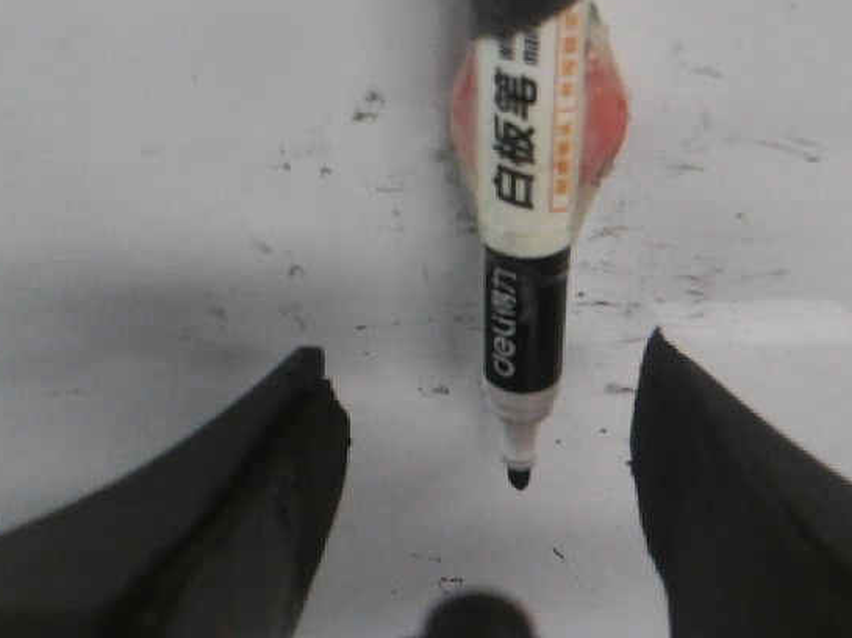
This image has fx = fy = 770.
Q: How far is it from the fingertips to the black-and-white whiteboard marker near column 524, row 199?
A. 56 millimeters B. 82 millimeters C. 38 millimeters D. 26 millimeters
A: C. 38 millimeters
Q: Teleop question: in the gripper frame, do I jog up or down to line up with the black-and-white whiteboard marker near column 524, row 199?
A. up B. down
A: A. up
